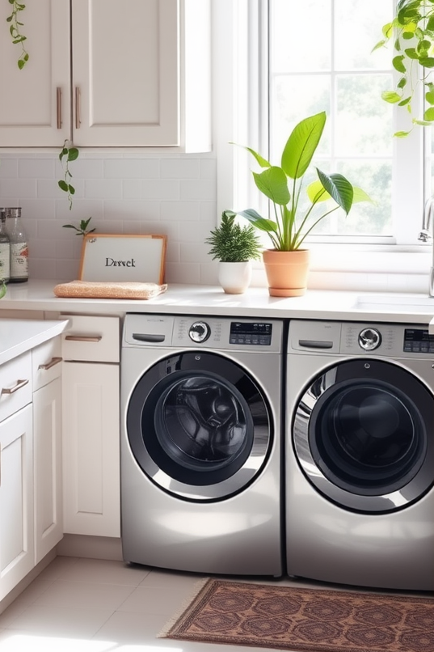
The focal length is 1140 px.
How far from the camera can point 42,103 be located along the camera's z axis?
4095 millimetres

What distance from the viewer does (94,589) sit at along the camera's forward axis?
12.6 feet

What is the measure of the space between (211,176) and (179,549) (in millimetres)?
1410

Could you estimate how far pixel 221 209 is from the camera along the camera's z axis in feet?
14.4

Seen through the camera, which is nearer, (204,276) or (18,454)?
(18,454)

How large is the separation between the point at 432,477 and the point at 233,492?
26.0 inches

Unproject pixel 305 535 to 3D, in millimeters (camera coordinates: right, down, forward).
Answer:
(291, 691, 3851)

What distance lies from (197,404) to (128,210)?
0.95 m

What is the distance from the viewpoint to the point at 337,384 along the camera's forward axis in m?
3.74

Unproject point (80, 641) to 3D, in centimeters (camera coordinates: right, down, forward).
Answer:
(-40, 93, 345)

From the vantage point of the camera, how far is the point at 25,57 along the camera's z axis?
409 cm

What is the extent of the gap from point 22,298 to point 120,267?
447 millimetres

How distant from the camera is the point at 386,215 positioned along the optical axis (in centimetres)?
439

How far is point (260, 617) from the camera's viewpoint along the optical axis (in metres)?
3.62

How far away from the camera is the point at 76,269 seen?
4.55m

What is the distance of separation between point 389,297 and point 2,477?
5.12 feet

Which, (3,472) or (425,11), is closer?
(3,472)

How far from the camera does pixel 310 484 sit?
3.81 m

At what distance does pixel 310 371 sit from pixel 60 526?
1062 millimetres

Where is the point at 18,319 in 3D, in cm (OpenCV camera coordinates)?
(-69, -2, 397)
